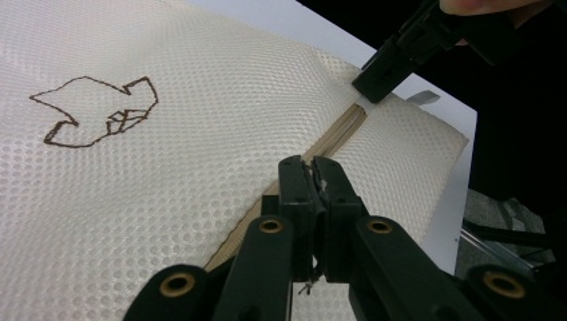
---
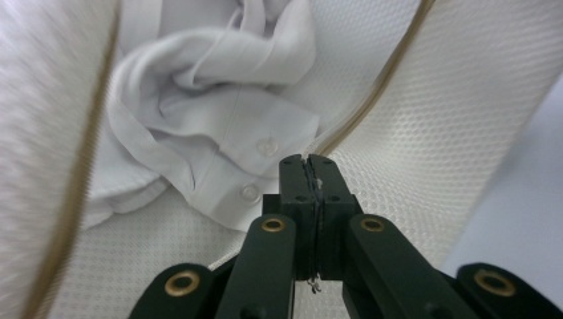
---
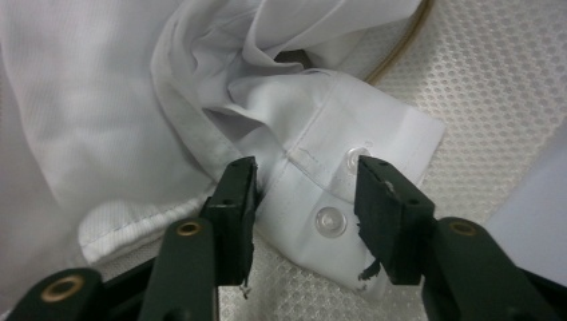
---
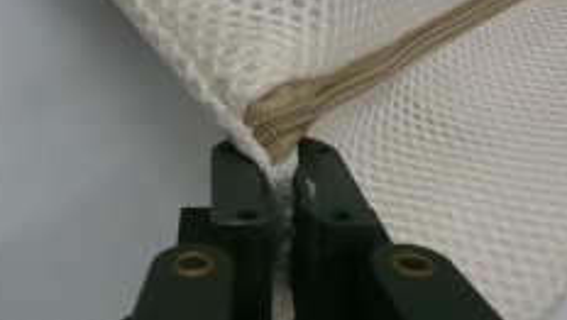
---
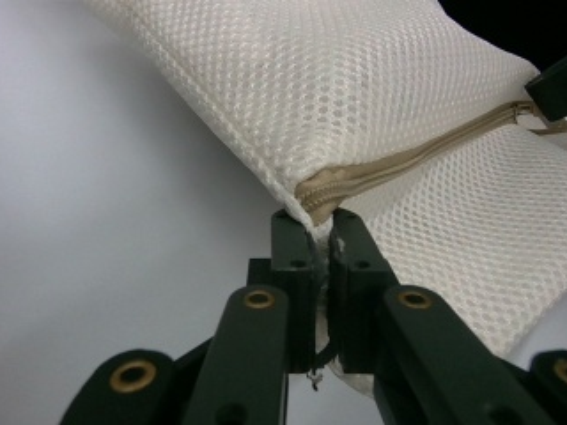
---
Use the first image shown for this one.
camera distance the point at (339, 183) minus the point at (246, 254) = 26 mm
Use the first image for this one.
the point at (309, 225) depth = 80 mm
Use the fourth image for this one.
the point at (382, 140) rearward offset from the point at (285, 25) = 31 mm
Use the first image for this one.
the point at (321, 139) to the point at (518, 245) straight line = 1219 mm
